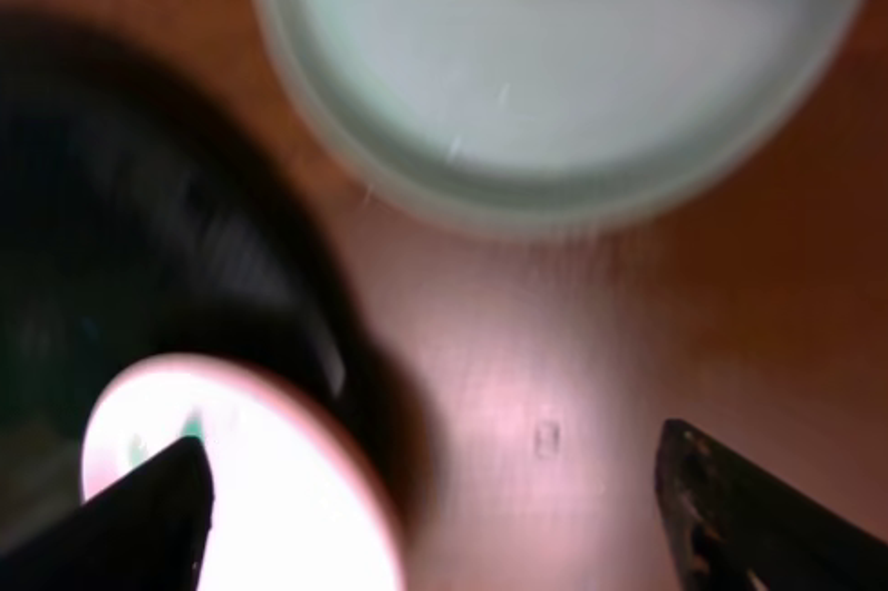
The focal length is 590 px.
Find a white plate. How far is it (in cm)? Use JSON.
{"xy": [544, 80], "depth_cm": 20.9}
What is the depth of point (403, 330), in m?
0.255
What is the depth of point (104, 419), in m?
0.293
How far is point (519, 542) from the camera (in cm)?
27.2
